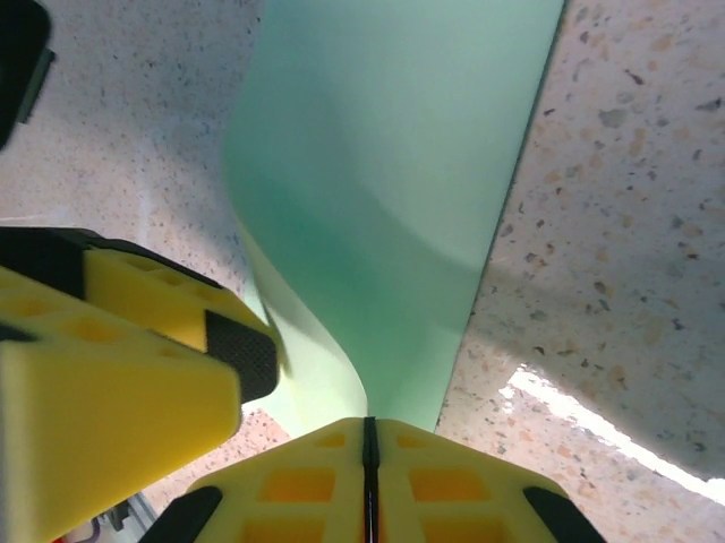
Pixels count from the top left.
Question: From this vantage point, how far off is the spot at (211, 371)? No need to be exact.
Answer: About 0.09m.

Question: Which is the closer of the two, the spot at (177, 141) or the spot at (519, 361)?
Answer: The spot at (519, 361).

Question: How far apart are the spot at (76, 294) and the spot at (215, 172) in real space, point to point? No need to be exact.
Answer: About 0.08m.

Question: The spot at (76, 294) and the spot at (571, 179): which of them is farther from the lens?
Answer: The spot at (76, 294).

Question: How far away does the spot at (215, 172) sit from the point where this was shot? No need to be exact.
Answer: About 0.18m.

